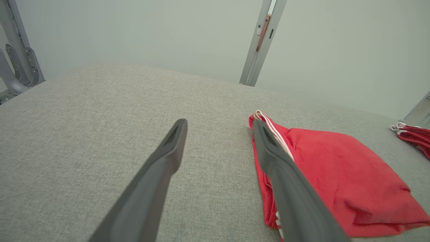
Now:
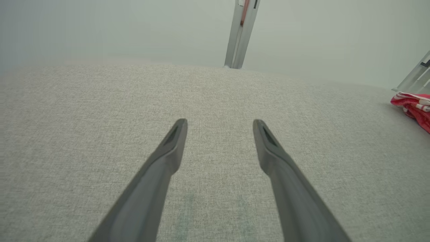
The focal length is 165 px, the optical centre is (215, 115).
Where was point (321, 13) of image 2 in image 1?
[329, 46]
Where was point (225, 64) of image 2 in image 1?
[240, 82]
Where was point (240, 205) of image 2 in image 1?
[247, 174]
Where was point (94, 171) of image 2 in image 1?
[149, 140]
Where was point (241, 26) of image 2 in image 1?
[257, 51]
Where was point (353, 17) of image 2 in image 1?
[358, 51]
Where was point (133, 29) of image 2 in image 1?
[165, 46]
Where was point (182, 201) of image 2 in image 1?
[207, 165]
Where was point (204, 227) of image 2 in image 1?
[222, 183]
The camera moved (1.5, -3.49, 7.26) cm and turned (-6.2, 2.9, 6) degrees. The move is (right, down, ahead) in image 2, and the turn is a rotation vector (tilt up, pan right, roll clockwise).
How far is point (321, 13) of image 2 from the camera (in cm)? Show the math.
Same point in image 1: (329, 46)
Lens distortion: small
Without the rotation = (329, 46) rotated by (6.2, -2.9, -6) degrees = (314, 15)
Shift in x = 314 − 321 = -7 px, too small to triangulate
Depth ≈ 59.6 cm
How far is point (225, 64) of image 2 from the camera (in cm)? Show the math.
Same point in image 1: (240, 82)
Lens distortion: small
Without the rotation = (240, 82) rotated by (6.2, -2.9, -6) degrees = (228, 61)
Shift in x = 228 − 225 = 3 px, too small to triangulate
Depth ≈ 71.0 cm
